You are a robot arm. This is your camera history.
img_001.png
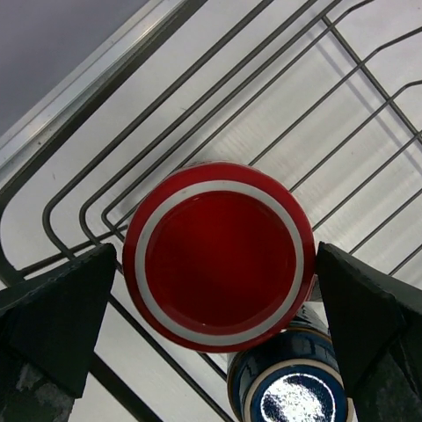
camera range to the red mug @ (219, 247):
146 millimetres
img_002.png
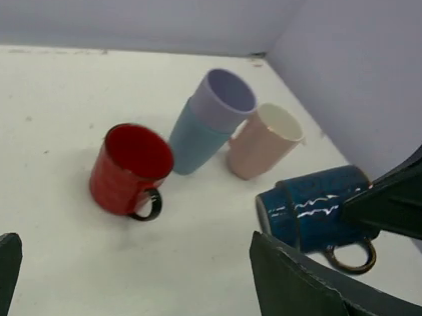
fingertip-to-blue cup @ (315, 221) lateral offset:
right: 130 millimetres
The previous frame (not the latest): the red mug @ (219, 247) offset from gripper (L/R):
right: 3 millimetres
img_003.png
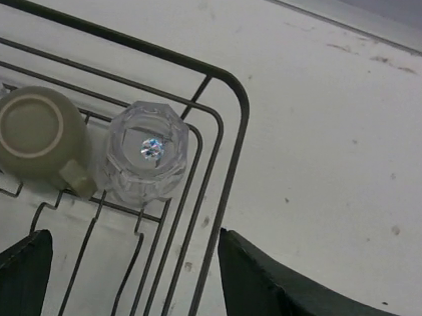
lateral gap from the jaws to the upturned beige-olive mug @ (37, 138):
left: 60 millimetres
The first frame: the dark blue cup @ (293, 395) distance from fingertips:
67 millimetres
